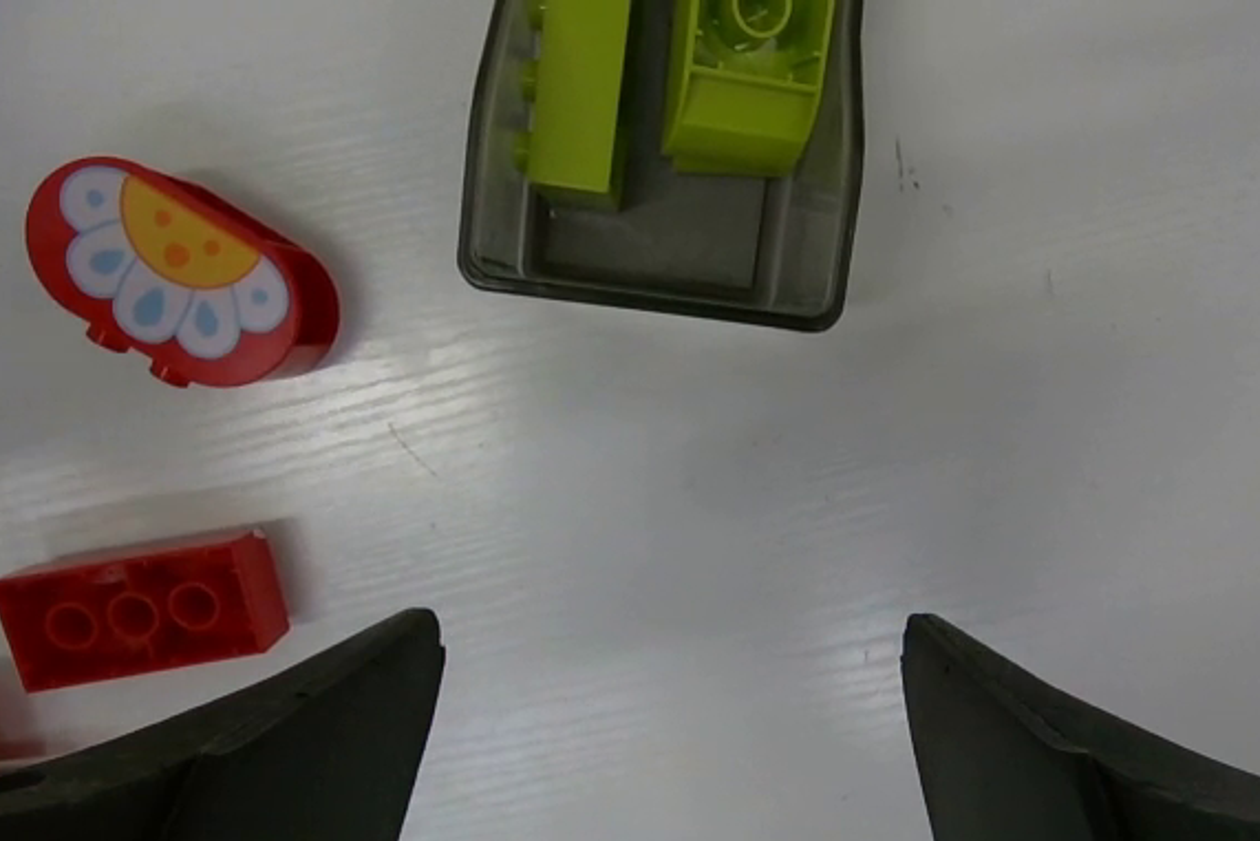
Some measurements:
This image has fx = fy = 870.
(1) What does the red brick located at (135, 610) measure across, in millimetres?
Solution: About 33 mm.
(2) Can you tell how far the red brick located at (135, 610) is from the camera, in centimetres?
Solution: About 22.9 cm.
